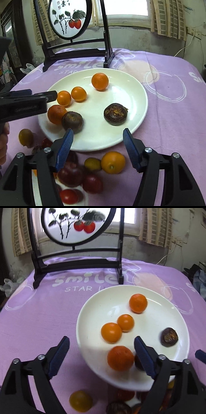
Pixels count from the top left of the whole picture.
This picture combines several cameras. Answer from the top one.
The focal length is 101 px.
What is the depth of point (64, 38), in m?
0.398
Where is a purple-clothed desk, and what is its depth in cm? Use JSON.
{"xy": [180, 124], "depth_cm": 16.5}
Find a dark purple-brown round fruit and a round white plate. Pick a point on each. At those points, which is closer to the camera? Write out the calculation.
Dark purple-brown round fruit: pixel (73, 122), depth: about 17.7 cm
Round white plate: pixel (137, 107), depth: about 20.3 cm
Compare the depths: 17.7 < 20.3
Closer to the camera: dark purple-brown round fruit
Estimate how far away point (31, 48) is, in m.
1.161
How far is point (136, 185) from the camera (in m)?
0.114
